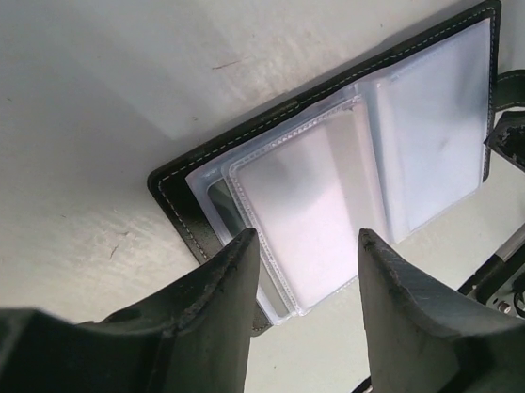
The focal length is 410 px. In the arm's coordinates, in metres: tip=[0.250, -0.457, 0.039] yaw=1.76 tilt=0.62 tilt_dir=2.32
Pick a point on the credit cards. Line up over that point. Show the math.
Credit cards: pixel (307, 188)
Where the gripper would land: (284, 213)
Offset right in the image ≈ 0.011 m
Offset up in the image ≈ 0.009 m
Image right, in the arm's axes = (cos(yaw), sin(yaw)) = (cos(1.76), sin(1.76)) = (-0.188, 0.982)
Image up, in the arm's axes = (-sin(yaw), cos(yaw)) = (-0.982, -0.188)
Move = offset right × image right + offset up × image up = 0.011 × (-0.188, 0.982) + 0.009 × (-0.982, -0.188) = (-0.011, 0.009) m
Target = tip + move = (0.250, -0.457) + (-0.011, 0.009) = (0.239, -0.448) m
Length of the move = √((-0.011)² + 0.009²) = 0.014 m
Lined up before the move (within 0.02 m)? 0.014 < 0.02, so yes
